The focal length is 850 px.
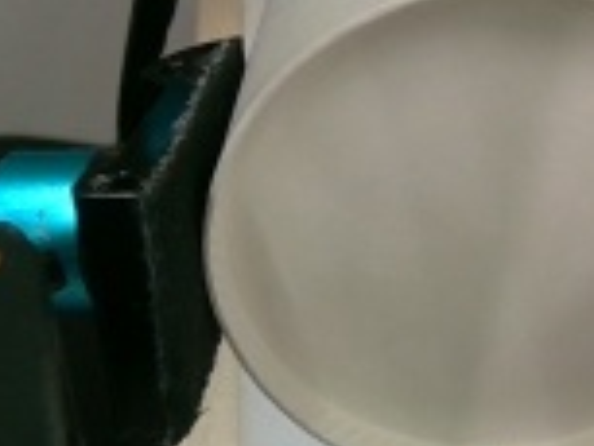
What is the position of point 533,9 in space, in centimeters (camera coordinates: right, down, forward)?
(1.9, -1.7, 6.6)

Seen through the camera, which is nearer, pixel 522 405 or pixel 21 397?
pixel 21 397

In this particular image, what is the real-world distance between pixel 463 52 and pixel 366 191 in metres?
0.02

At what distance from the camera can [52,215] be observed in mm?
75

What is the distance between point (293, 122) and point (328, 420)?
0.03 metres

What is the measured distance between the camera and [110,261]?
0.248ft

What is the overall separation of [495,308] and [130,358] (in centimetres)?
3.4

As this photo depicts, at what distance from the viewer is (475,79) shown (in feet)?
0.23

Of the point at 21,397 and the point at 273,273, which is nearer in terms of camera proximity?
the point at 21,397

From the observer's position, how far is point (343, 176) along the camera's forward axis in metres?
0.08

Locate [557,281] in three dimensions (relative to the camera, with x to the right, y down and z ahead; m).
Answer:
(0.025, 0.006, 0.079)

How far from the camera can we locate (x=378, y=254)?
7.9 cm

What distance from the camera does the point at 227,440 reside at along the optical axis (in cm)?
19.7

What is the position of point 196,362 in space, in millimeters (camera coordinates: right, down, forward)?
(-10, 14, 87)

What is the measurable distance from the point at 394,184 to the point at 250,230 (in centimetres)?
1.4

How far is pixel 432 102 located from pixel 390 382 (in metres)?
0.03

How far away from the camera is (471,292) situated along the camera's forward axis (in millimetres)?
80

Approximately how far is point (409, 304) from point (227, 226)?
0.02 meters

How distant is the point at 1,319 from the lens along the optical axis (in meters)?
0.07

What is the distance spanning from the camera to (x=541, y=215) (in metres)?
0.08
